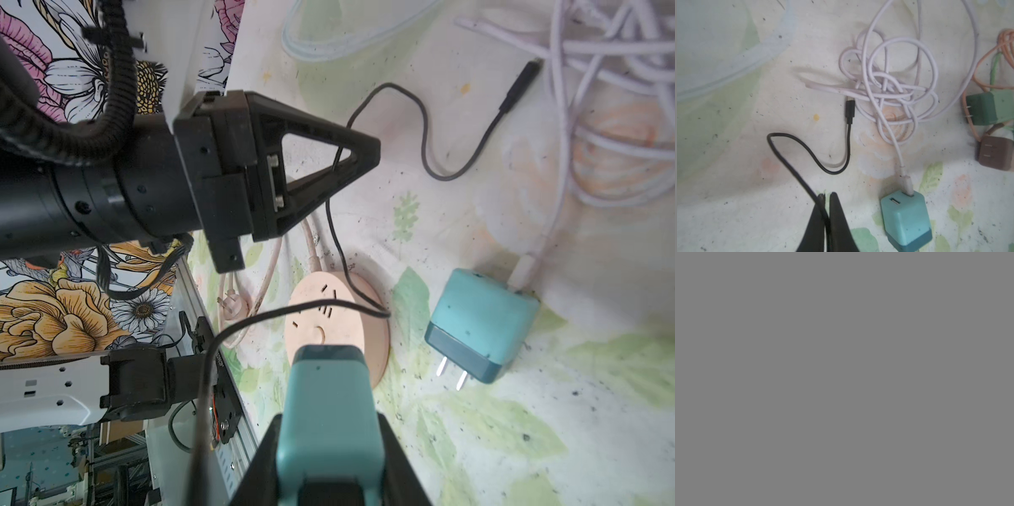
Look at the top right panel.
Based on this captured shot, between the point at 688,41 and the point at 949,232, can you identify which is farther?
the point at 949,232

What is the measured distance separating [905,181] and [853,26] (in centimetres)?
16.9

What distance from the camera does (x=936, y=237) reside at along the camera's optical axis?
200mm

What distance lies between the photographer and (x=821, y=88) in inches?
5.23

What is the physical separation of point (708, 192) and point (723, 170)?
18 mm

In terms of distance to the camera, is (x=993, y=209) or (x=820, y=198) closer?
(x=820, y=198)

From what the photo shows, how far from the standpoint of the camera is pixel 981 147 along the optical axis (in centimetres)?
23.3

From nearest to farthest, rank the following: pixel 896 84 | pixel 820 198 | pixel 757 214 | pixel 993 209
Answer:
pixel 820 198, pixel 757 214, pixel 896 84, pixel 993 209

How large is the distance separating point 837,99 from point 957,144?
7.38 inches

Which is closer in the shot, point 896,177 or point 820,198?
point 820,198

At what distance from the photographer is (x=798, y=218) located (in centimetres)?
12.9

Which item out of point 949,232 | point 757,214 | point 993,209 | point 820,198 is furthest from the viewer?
point 993,209

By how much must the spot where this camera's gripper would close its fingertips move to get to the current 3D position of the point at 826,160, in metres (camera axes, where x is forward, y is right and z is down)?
(0.046, -0.008, -0.016)

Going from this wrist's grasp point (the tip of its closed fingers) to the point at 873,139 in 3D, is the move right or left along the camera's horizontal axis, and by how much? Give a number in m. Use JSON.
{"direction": "right", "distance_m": 0.042}

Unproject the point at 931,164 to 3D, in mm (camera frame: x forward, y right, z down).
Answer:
(200, 109, 47)

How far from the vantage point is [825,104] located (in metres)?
0.143

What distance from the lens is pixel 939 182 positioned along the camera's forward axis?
205 mm

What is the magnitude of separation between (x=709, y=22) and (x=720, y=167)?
0.113 meters

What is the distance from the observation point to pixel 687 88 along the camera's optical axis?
3.79 inches

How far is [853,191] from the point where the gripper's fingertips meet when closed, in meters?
0.063

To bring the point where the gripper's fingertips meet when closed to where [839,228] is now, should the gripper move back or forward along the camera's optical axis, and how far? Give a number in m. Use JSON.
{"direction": "back", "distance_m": 0.029}

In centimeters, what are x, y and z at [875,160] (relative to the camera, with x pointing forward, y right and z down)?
(16.6, 3.3, 3.7)

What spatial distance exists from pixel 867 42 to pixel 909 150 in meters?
0.129

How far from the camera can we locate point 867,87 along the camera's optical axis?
13.5cm

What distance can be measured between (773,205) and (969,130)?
277 mm

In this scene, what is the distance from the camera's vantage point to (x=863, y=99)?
13.6cm

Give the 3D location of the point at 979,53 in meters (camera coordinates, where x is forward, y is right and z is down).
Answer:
(0.252, 0.212, -0.109)
